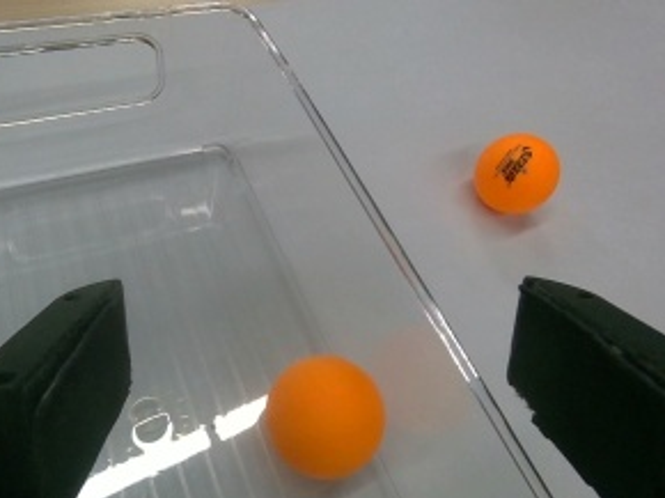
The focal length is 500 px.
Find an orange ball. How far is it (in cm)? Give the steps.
Location: (326, 409)
Opposite edges: (324, 356), (324, 478)
Size in the image = 478 - 356 = 122 px
True size ≈ 3.9 cm
Distance from the camera = focal length · true size / size in the image = 500 · 3.9 / 122 = 16.0 cm
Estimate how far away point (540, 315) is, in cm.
8.6
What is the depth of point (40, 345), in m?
0.072
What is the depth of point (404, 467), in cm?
19.1
